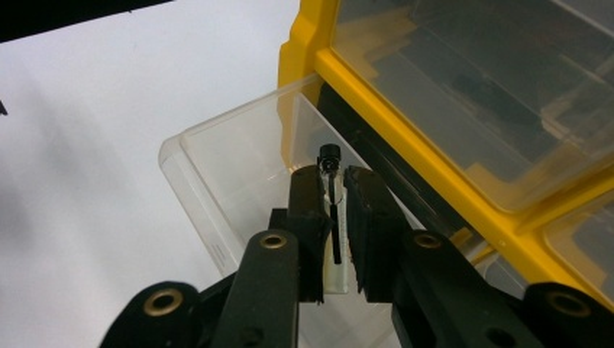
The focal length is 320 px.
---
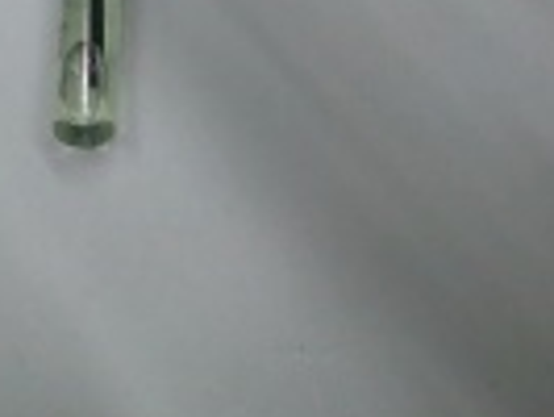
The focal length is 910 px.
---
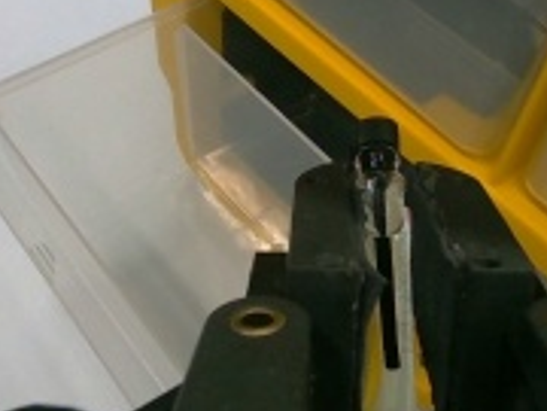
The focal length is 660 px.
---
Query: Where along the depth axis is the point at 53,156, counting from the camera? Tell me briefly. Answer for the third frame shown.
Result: 23.1 cm.
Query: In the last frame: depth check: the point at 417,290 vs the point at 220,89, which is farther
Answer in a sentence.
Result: My answer is the point at 220,89.
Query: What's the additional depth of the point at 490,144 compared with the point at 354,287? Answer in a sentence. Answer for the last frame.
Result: That's about 8.5 cm.
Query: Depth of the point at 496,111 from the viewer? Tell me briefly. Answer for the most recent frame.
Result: Estimated at 15.2 cm.
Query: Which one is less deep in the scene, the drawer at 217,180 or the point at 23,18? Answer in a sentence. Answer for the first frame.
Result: I'd say the drawer at 217,180.
